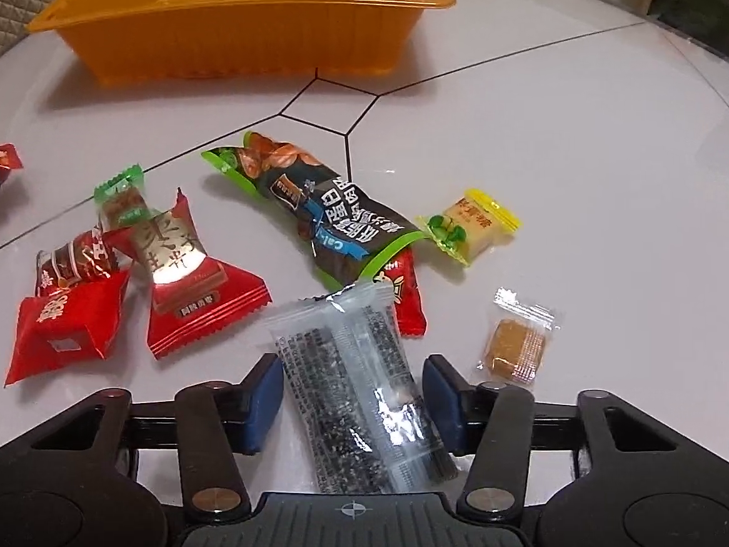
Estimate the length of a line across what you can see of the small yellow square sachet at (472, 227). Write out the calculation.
Actual size ≈ 2.6 cm
Endpoints: (456, 202), (486, 250)
Size in the image = √((486 − 456)² + (250 − 202)²) = 57 px
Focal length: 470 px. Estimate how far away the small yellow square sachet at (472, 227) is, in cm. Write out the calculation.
Depth = focal length × actual size ÷ size in the image = 470 × 2.6 ÷ 57 = 21.4 cm
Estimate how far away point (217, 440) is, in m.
0.073
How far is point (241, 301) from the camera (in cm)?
17.7
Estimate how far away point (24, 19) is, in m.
0.697
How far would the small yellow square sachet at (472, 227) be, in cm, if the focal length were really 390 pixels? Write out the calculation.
Depth = focal length × actual size ÷ size in the image = 390 × 2.6 ÷ 57 = 17.8 cm
